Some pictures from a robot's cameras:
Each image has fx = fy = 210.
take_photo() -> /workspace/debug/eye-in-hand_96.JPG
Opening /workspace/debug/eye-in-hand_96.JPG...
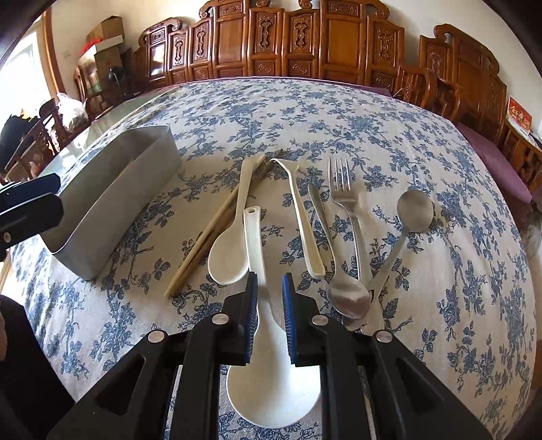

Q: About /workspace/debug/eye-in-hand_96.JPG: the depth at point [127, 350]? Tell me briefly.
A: 11.5 centimetres, roughly.
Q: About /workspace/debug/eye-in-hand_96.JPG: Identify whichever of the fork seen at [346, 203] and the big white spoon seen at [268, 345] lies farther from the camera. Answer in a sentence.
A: The fork is deeper.
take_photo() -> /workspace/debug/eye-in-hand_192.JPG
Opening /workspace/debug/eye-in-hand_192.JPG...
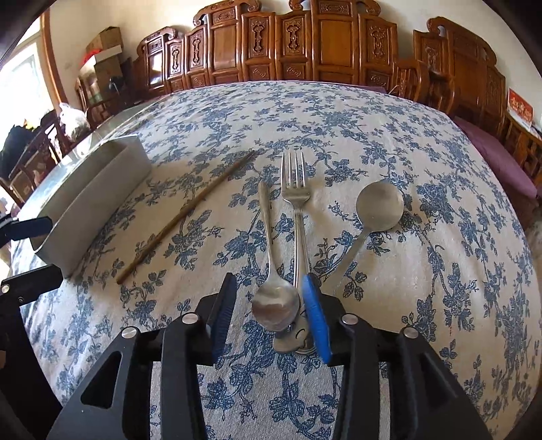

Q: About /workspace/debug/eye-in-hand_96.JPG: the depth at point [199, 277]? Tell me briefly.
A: Estimated at 15.6 centimetres.
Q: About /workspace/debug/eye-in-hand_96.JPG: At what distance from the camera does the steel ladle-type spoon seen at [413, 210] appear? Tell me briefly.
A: Looks like 17.0 centimetres.
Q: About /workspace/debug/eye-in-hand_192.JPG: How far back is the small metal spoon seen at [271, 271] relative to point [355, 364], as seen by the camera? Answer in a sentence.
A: That's about 8.9 centimetres.
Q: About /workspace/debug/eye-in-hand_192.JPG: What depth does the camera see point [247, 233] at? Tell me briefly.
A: 16.7 centimetres, roughly.
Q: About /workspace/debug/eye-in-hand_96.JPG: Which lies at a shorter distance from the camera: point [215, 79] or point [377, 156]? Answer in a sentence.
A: Point [377, 156] is nearer the lens.
